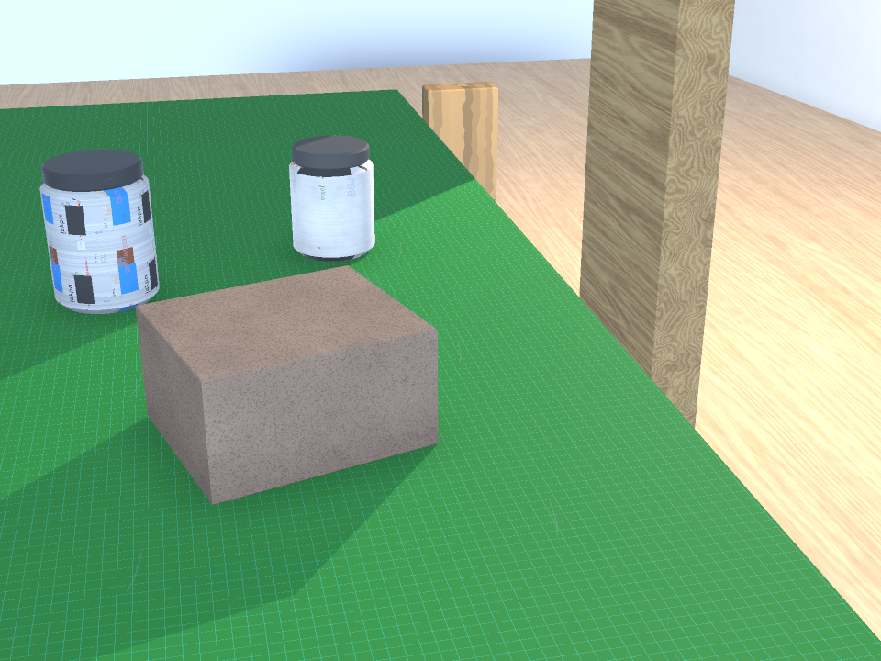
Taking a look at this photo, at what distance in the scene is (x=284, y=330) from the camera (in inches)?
30.92

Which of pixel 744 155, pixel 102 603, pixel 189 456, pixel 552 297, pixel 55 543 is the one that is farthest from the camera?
pixel 744 155

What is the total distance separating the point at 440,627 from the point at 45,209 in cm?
55.8

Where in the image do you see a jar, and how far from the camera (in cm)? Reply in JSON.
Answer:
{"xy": [99, 230], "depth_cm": 99.8}

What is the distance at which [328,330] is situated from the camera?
0.787 m

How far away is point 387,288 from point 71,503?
407 millimetres

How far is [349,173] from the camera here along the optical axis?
43.97 inches

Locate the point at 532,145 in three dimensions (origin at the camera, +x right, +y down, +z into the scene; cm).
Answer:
(31.9, -64.0, 416.9)

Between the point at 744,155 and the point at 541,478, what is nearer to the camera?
the point at 541,478

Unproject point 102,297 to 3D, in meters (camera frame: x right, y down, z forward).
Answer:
(-0.287, -0.028, 1.021)

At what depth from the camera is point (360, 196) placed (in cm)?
113.2

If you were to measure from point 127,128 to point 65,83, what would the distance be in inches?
148.09

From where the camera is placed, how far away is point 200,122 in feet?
5.420

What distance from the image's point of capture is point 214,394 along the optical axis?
724mm

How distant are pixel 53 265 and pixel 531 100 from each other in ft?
12.894

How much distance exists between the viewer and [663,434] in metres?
0.835

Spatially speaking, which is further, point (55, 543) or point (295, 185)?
point (295, 185)

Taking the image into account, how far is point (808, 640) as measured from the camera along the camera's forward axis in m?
0.630
